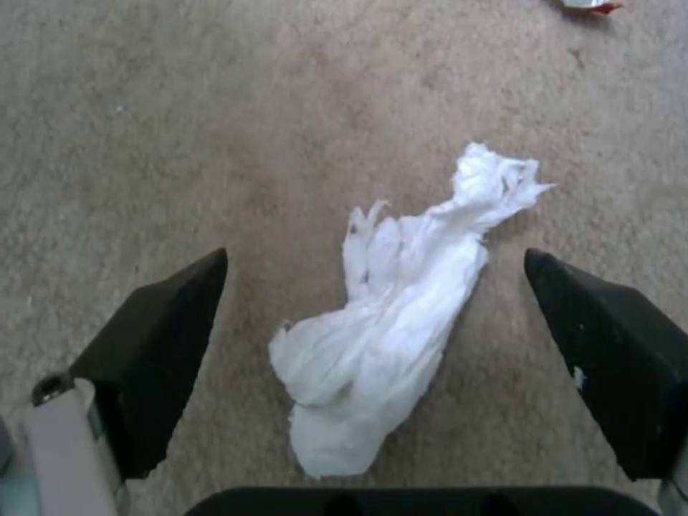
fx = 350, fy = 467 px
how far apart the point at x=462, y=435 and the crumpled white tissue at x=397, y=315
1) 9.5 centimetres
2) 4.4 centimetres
2
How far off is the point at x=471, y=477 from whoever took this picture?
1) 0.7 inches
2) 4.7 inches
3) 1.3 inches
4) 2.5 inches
2
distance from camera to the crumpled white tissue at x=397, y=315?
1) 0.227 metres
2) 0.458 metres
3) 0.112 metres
3
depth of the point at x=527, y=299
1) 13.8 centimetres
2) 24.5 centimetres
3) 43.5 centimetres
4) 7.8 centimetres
1
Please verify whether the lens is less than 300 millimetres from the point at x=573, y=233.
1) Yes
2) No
1
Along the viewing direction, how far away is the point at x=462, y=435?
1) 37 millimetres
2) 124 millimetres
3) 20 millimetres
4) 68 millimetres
2
